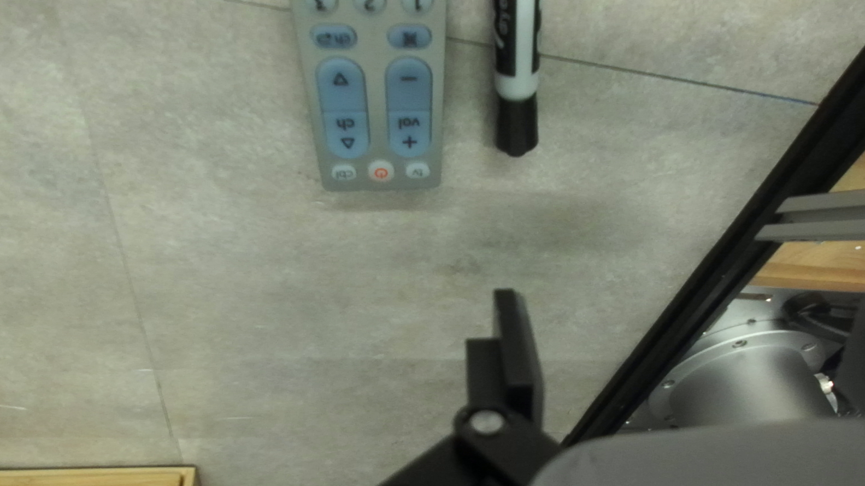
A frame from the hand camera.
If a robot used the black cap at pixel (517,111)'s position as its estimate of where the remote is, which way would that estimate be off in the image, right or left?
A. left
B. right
B.

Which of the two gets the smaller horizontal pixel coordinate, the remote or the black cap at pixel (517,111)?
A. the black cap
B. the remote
B.

